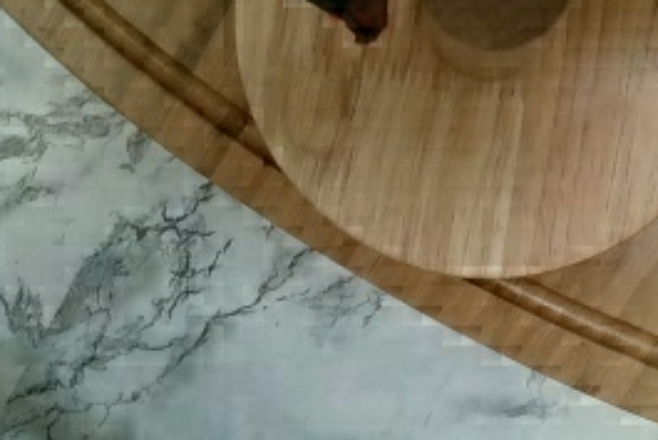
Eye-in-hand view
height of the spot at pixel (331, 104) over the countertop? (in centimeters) 5.6 cm
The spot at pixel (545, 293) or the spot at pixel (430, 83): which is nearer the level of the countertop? the spot at pixel (545, 293)
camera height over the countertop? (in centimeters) 25.8 cm
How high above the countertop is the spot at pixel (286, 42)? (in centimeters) 5.7 cm
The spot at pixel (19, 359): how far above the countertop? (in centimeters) 0.0 cm
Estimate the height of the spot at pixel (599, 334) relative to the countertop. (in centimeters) 1.9 cm
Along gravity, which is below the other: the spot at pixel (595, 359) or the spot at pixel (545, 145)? the spot at pixel (595, 359)
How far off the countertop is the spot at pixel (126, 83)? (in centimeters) 1.9 cm
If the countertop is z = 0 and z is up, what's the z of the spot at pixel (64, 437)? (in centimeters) 0.0 cm
